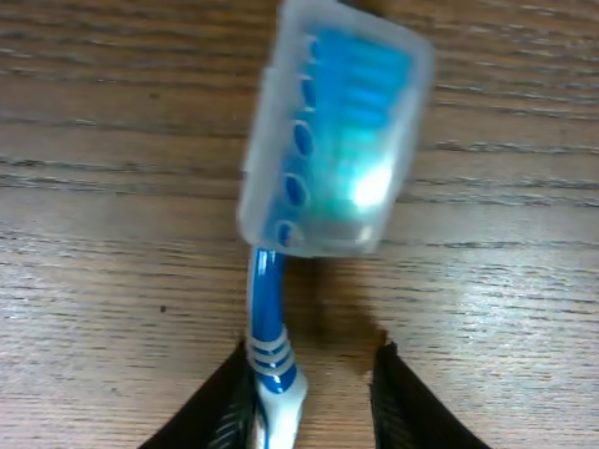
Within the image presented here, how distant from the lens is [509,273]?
87mm

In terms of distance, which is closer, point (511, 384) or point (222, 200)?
point (222, 200)

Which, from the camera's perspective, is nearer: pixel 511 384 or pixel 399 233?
pixel 399 233

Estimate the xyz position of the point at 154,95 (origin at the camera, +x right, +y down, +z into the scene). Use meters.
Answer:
(-0.024, -0.022, 0.069)

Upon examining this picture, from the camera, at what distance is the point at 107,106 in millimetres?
69

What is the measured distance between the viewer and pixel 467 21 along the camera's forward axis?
0.06 metres

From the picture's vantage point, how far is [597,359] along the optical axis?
3.96 inches

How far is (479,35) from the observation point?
6.5cm

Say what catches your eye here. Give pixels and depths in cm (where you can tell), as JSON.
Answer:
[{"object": "toothbrush", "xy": [268, 327], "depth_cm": 8.4}, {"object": "clear plastic cap", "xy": [335, 125]}]

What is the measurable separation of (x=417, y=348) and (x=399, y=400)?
3.2cm

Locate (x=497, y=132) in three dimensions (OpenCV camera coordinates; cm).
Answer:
(3.6, -1.7, 7.3)

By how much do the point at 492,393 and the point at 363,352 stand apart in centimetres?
4.0

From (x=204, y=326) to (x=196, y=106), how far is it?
4.8 centimetres

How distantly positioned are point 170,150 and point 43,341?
0.06 metres

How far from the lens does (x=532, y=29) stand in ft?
0.21

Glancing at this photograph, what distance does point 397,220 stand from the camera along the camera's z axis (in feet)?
0.26

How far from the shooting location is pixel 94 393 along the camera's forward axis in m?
0.10
